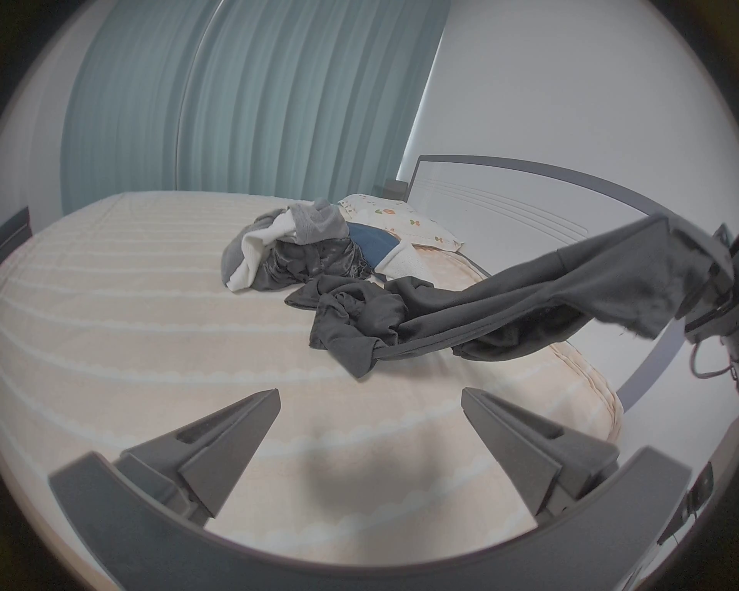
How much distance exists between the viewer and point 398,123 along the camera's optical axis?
1.24 m

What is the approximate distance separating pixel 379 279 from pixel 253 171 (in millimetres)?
1394

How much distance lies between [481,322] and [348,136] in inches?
63.96

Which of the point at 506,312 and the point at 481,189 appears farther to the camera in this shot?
the point at 481,189

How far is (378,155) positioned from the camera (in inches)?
54.44

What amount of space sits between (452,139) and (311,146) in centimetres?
94.6

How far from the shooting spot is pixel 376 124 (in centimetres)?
122.0

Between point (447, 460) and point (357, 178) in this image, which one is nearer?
point (447, 460)

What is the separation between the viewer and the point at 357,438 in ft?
0.55

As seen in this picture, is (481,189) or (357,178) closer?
(481,189)

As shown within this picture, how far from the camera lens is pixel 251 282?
30.0 centimetres

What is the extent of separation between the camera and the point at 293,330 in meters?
0.27

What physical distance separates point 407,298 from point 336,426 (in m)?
0.17

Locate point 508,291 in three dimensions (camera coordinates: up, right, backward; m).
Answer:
(0.004, 0.119, -0.148)

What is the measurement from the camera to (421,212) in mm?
1094

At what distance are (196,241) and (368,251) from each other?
0.43 meters

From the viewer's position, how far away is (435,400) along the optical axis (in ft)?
0.73

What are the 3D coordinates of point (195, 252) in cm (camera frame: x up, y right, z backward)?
(9.6, -38.0, -35.2)

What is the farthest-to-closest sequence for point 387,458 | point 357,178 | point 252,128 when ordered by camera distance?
point 357,178 > point 252,128 > point 387,458

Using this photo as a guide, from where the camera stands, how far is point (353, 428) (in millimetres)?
175

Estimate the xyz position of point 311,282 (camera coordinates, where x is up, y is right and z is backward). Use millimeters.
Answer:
(21, -91, -317)

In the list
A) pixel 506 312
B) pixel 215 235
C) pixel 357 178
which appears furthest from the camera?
pixel 357 178

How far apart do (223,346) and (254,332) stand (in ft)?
0.15
